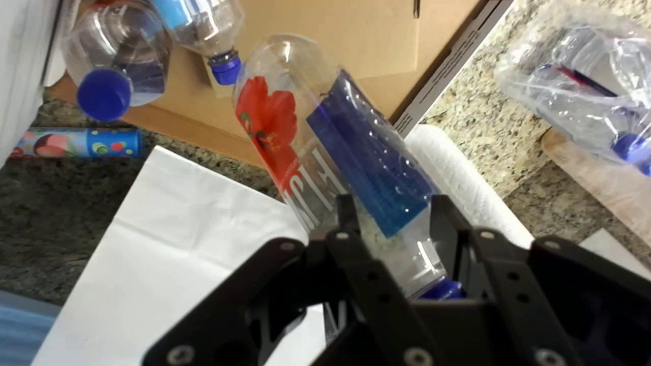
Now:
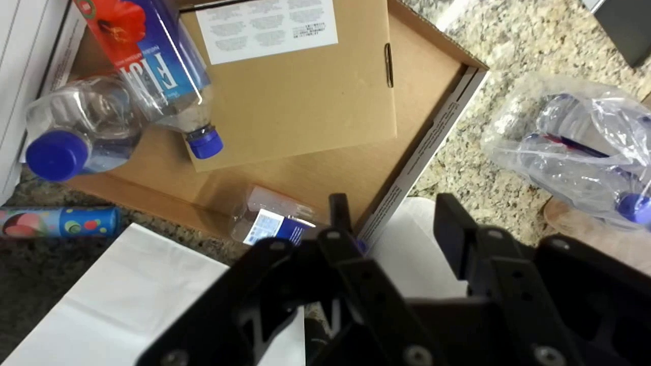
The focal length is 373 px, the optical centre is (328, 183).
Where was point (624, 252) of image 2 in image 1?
[609, 183]
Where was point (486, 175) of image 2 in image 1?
[494, 104]
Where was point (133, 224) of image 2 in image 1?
[157, 147]
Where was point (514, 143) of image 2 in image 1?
[527, 75]
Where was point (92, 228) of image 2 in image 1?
[118, 149]
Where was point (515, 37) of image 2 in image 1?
out of view
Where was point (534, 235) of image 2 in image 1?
[528, 161]
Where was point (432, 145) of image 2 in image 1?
[447, 75]
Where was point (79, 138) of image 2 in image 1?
[121, 76]
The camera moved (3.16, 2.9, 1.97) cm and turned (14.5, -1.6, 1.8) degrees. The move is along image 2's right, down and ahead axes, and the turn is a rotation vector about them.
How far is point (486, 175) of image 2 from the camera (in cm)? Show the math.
Same point in image 1: (494, 104)
Lens distortion: small
With the camera's turn undone = (494, 104) rotated by (-14.5, 1.6, -1.8) degrees = (502, 194)
Disparity in y = 194 - 175 = 19 px
Pixels from centre = 194 - 183 = 11 px
Depth = (focal length × move down - pixels from centre × move ahead) / disparity = (373 × 2.9 - 11 × 1.97) / 19 = (1081.7 - 21.67) / 19 = 1060.03 / 19 = 55.8 cm
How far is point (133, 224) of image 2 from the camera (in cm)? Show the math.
Same point in image 1: (157, 147)
Lens distortion: small
With the camera's turn undone = (157, 147) rotated by (-14.5, 1.6, -1.8) degrees = (168, 247)
Disparity in x = 168 - 133 = 35 px
Pixels from centre = 168 - 328 = -160 px
Depth = (focal length × move right - pixels from centre × move ahead) / disparity = (373 × 3.16 - (-160) × 1.97) / 35 = (1178.68 - (-315.2)) / 35 = 1493.88 / 35 = 42.7 cm
